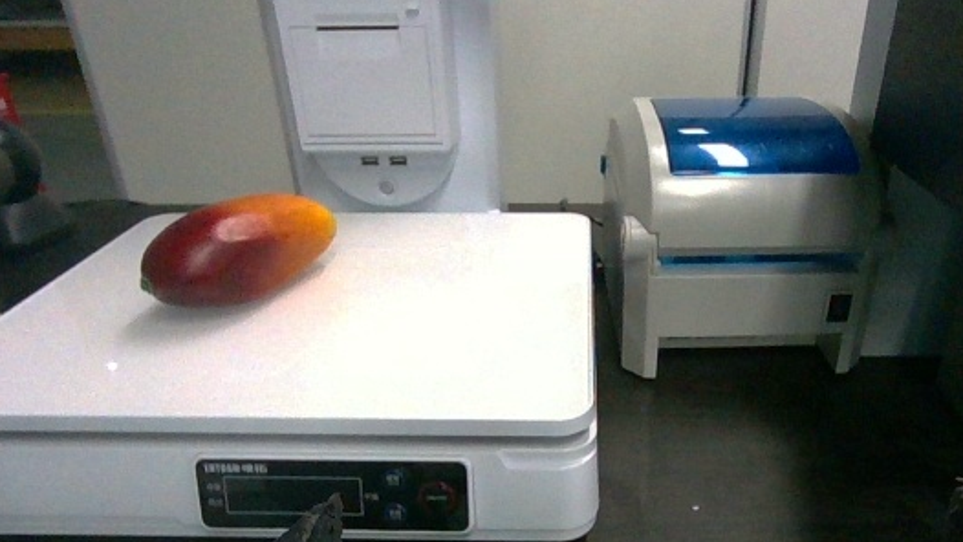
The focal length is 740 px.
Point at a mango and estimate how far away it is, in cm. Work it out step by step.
Position in the image: (235, 248)
Opposite edges: (142, 267), (333, 235)
Size in the image = √((333 - 142)² + (267 - 235)²) = 194 px
Real size ≈ 11.2 cm
Depth = focal length × real size / size in the image = 740 × 11.2 / 194 = 42.7 cm
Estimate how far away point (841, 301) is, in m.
0.507
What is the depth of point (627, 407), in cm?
51.2
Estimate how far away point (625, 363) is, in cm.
54.9
